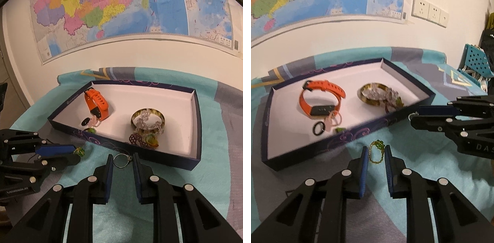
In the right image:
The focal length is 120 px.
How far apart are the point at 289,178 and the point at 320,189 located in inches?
3.62

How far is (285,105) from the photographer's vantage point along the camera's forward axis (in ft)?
0.64

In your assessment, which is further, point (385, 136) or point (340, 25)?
point (340, 25)

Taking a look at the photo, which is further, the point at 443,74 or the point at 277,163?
the point at 443,74

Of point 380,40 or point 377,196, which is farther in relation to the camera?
point 380,40

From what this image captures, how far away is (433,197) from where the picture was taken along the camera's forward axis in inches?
2.43

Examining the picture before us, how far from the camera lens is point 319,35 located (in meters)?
0.24

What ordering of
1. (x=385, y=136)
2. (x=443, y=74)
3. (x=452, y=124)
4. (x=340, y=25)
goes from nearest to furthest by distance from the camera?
(x=452, y=124)
(x=385, y=136)
(x=340, y=25)
(x=443, y=74)

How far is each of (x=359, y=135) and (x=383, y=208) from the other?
0.326 ft

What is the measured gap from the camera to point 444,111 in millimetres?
137

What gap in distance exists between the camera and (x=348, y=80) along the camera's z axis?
0.855 ft

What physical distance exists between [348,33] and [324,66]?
121mm

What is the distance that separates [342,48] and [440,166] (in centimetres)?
37.1

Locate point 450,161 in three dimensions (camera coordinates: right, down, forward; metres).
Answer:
(0.118, 0.061, 0.148)

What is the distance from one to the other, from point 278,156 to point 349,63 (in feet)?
0.82

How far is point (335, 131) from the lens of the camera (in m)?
0.16

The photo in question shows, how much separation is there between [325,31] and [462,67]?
3.089 ft

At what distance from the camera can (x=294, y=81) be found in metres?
0.22

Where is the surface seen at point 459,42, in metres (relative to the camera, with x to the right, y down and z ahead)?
(0.555, -0.503, 0.493)

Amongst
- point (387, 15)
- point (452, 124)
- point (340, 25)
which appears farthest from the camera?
point (387, 15)

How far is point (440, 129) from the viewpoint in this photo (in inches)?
4.52

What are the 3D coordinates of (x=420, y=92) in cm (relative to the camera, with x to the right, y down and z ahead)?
(10.2, -6.2, 23.5)

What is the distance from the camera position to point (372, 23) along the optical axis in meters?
0.28
